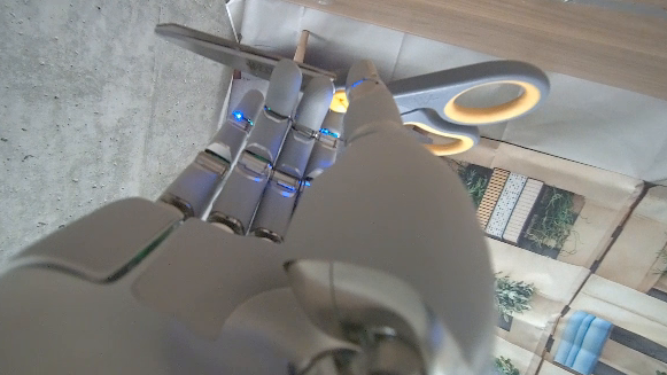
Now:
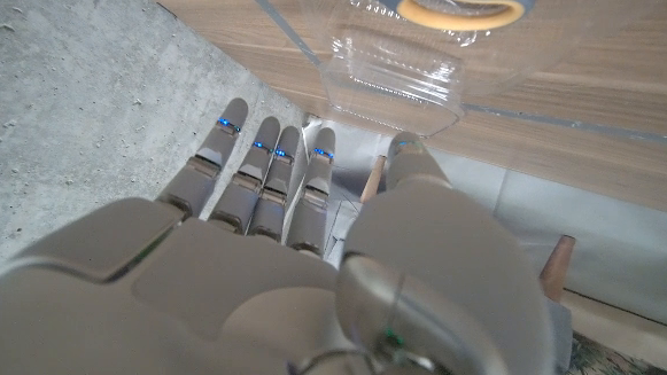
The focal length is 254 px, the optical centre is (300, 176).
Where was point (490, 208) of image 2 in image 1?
[389, 70]
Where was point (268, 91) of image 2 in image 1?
out of view
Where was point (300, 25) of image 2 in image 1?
out of view
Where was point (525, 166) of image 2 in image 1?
[414, 27]
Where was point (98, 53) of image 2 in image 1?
out of view
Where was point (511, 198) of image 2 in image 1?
[405, 60]
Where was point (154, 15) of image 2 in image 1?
out of view
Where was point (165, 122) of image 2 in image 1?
out of view
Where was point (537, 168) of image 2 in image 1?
[421, 26]
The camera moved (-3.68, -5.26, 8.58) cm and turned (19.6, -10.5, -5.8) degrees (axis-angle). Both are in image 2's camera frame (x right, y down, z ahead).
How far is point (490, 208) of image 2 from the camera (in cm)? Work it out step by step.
Match in image 1: (389, 70)
Lens distortion: small, but non-square pixels can throw off triangulation
Depth by eye ≈ 48.1 cm
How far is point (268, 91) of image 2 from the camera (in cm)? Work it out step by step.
Match in image 1: out of view, so can't triangulate
Depth by eye ≈ 60.4 cm
